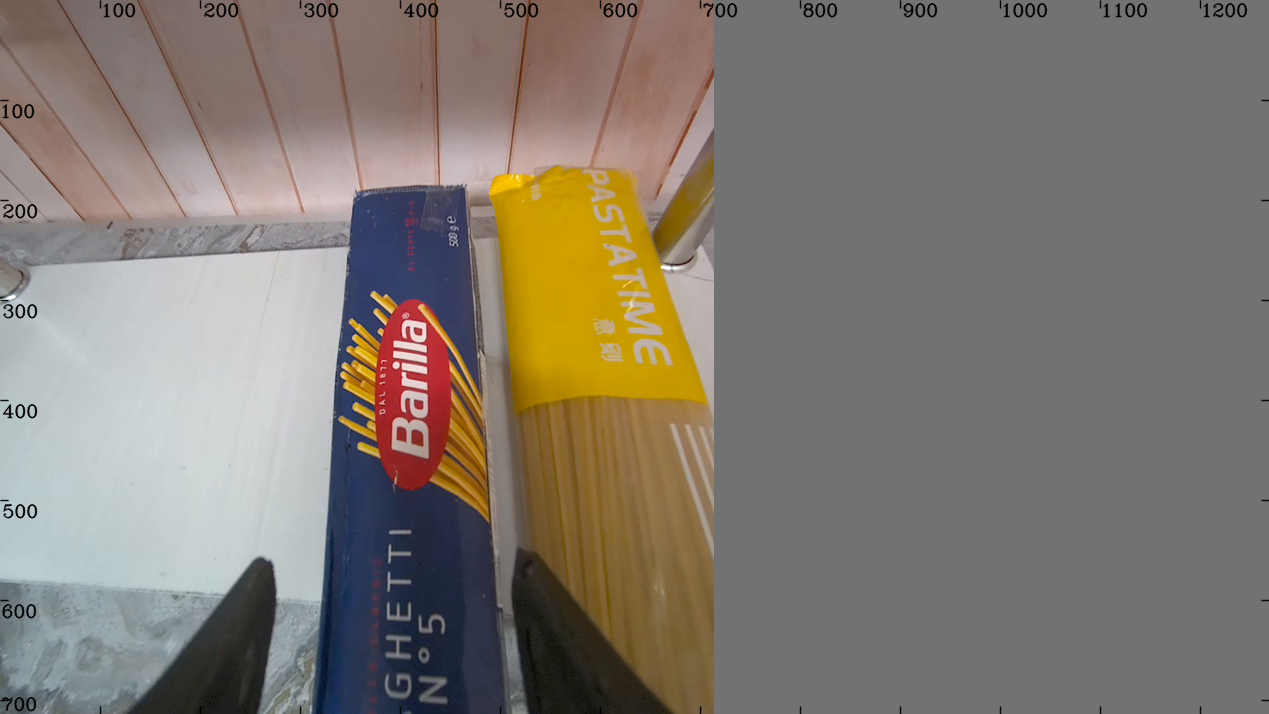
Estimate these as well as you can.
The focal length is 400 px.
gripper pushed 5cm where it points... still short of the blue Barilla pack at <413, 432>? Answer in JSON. {"estimate": true}
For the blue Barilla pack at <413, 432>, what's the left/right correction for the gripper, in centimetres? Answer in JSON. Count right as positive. {"right_cm": 0.7}
